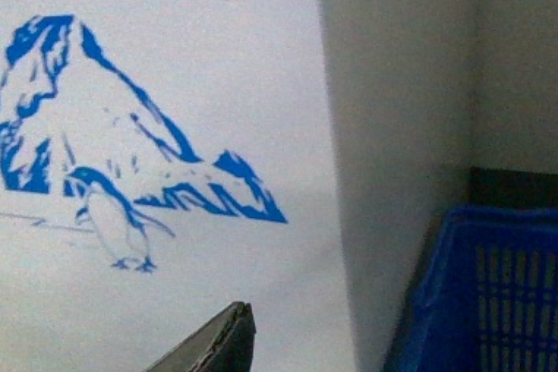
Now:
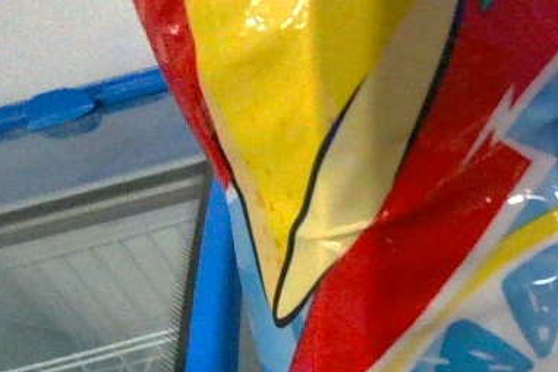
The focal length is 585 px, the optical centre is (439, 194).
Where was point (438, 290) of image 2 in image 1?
out of view
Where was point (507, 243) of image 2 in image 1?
out of view
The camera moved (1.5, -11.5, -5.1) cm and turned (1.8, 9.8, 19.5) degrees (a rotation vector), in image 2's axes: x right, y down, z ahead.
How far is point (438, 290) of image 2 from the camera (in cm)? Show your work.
Same point in image 1: out of view, so can't triangulate
Depth by eye ~ 6.2 cm
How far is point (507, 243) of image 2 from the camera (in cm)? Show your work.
Same point in image 1: out of view, so can't triangulate
Depth by eye ~ 6.2 cm
